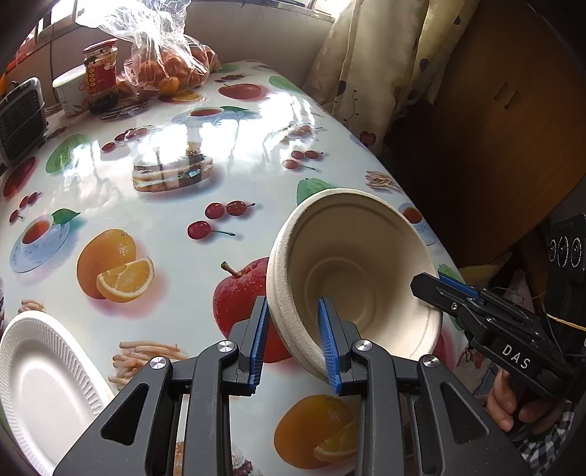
Find the distance between the surface at <160, 370> and the camera. Give it in inches. 2.4
Estimate depth: the surface at <212, 134>. Give it in inches. 10.1
Which object lies further away from the lens, the surface at <156, 192> or the surface at <409, 387>? surface at <156, 192>
